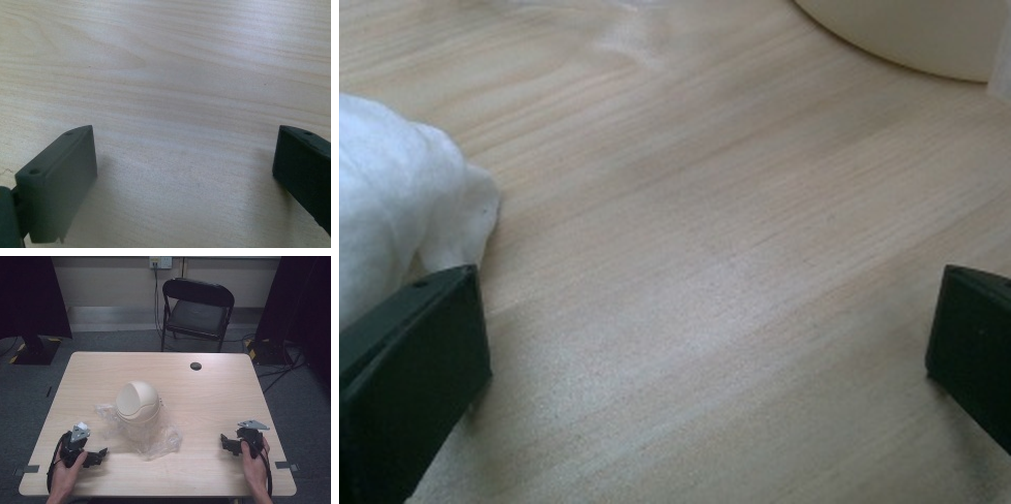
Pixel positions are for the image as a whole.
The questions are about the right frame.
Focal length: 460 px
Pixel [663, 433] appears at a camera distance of 0.091 m.
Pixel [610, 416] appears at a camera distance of 0.093 m.
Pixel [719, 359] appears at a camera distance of 0.099 m.
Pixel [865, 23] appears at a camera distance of 0.139 m.
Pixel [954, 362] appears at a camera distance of 0.081 m.
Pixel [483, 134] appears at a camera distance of 0.125 m.
